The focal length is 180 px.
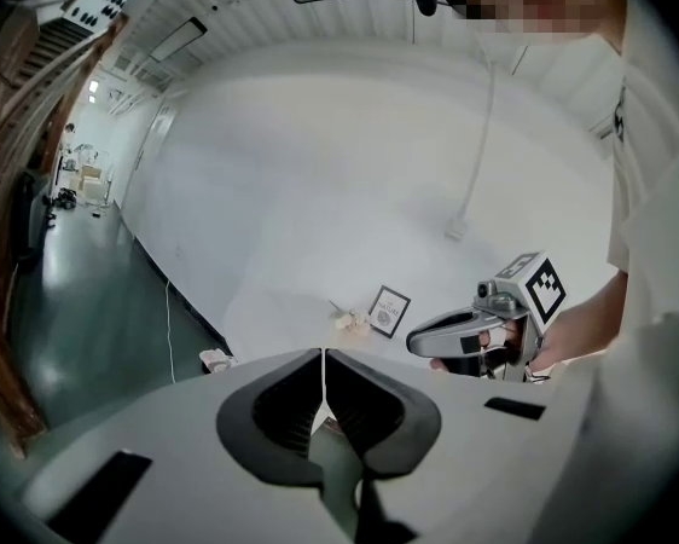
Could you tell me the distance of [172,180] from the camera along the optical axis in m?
1.276

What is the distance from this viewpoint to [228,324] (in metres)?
0.442

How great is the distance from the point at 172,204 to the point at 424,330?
2.126 meters

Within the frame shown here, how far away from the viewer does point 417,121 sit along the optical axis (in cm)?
77.3

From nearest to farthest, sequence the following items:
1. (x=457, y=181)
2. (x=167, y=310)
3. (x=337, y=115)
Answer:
(x=457, y=181), (x=337, y=115), (x=167, y=310)

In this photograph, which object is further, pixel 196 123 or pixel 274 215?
pixel 196 123

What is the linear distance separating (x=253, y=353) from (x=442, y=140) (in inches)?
47.74

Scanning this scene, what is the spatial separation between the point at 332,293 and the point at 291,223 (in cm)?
45.4

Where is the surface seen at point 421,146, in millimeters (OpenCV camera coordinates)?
(434, -640, 788)

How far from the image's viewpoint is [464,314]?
0.709 ft

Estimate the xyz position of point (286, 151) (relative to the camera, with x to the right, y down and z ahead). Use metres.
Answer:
(-0.318, -0.743, 0.962)

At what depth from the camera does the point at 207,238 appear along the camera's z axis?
115.8cm

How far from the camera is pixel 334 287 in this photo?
948 millimetres

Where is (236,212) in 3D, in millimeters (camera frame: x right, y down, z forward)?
(-692, -398, 1076)

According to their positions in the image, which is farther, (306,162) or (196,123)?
(196,123)

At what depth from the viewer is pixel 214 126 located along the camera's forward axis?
1.109 metres

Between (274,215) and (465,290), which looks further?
(274,215)

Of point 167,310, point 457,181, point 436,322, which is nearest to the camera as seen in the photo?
point 436,322

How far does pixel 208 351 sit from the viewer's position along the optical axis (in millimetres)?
998

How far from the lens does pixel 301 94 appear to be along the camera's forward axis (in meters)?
0.909

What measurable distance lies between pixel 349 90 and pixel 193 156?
1.450m

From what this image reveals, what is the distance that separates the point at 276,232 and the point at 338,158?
0.552 metres

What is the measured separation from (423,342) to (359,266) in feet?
2.386
